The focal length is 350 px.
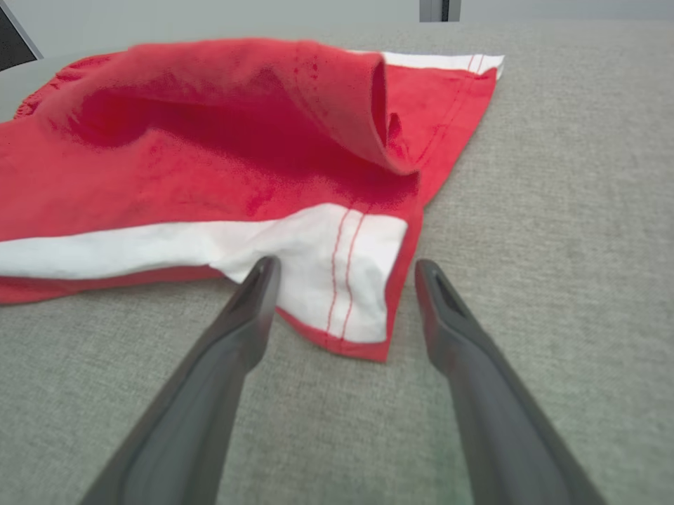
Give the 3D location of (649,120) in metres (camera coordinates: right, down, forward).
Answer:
(0.147, -0.062, 0.149)

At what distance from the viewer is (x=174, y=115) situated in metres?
0.129

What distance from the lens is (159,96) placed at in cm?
11.9

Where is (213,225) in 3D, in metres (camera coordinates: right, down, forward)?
(-0.042, -0.009, 0.119)

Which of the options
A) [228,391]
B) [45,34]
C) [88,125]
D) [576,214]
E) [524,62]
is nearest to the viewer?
[228,391]

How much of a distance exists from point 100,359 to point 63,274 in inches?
1.42

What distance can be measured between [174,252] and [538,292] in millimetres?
120

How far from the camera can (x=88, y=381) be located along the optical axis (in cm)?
11.9

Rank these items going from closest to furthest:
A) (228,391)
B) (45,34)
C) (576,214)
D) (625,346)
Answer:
(228,391) → (625,346) → (576,214) → (45,34)

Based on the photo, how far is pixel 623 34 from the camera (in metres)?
0.218

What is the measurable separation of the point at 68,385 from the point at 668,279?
7.99 inches

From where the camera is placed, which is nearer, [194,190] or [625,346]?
[625,346]

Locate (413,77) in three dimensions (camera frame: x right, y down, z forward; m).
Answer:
(0.042, -0.095, 0.182)

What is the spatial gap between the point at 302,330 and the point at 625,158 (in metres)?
0.149

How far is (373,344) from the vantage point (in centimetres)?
9.8

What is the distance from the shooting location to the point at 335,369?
104 millimetres

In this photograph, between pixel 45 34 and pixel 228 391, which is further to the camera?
pixel 45 34

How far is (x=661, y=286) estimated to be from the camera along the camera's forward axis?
0.101 meters

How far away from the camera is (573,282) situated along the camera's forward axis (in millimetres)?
107

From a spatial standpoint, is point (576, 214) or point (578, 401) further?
point (576, 214)

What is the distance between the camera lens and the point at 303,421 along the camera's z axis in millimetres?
98

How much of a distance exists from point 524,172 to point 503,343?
0.256 feet

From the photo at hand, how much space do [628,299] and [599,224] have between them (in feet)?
0.100
